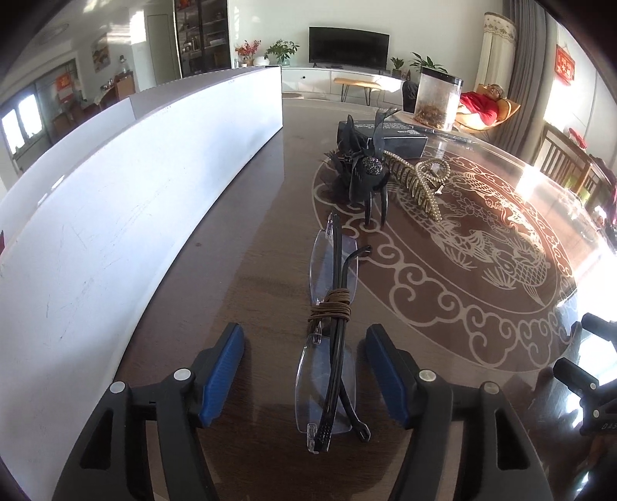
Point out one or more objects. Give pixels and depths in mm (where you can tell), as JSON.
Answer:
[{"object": "black box", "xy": [385, 137]}, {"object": "long white panel", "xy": [115, 215], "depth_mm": 94}, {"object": "wooden chair", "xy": [567, 162]}, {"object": "black bow hair clip", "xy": [364, 173], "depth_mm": 164}]

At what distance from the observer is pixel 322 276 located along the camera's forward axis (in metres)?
0.152

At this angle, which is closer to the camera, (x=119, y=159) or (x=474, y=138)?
(x=119, y=159)

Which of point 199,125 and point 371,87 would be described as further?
point 371,87

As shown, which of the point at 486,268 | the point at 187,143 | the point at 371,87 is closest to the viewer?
the point at 187,143

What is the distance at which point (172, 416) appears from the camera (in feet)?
0.172

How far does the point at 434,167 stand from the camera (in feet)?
0.679

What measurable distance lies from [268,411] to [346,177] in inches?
6.67

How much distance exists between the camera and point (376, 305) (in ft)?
0.455

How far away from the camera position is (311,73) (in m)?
1.975

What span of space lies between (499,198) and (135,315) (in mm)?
403

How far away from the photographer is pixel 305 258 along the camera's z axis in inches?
6.29

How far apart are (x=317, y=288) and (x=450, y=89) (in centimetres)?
43.4

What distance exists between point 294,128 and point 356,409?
351mm

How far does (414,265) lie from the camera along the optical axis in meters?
0.157

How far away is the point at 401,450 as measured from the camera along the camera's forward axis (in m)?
0.087

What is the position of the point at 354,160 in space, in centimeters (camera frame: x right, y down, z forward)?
(3.9, -8.1, 16.3)

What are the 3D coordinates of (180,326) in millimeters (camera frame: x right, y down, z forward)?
(-74, 36, 128)
